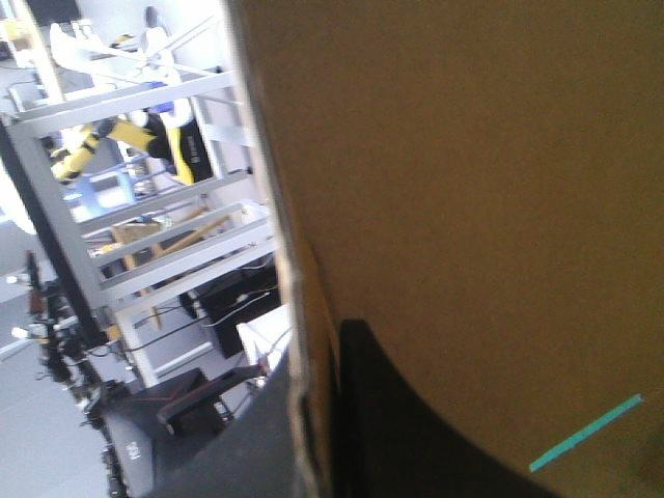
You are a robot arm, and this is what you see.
depth at the point at (136, 128)	314 cm
closer to camera (the point at (211, 476) vs the point at (127, 353))	the point at (211, 476)
deeper of the point at (410, 453) and the point at (196, 60)	the point at (196, 60)
proximity winner the point at (185, 156) vs the point at (118, 308)	the point at (118, 308)
